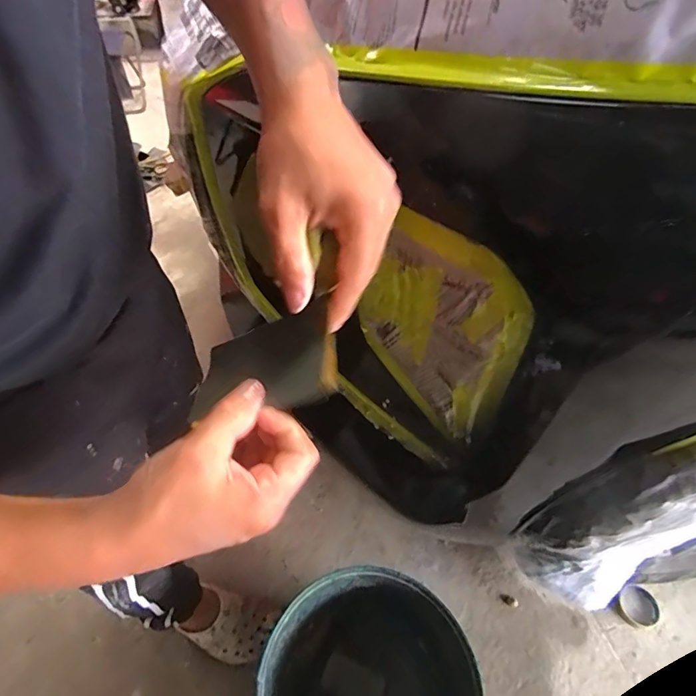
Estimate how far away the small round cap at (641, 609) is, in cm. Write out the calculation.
Edge pixels: (617, 607), (659, 607)
Real span ≈ 9.0 cm
Span in the image = 659 - 617 = 42 px
Focal length ≈ 460 px
Distance from the camera = focal length * real span / span in the image = 460 * 9.0 / 42 = 98.6 cm
